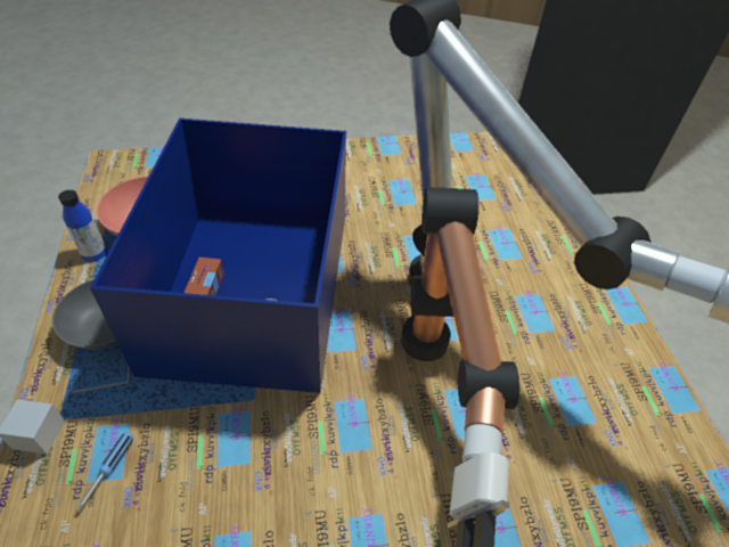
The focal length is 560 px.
The camera sees the bottle at (82, 227) at a depth of 39 in.
The image puts the block at (31, 426) at a depth of 31 in.
The distance between the lens and the spot at (579, 152) is 82 in.
A straight line from the bottle at (82, 227) to the spot at (449, 239) would be 26 in long.
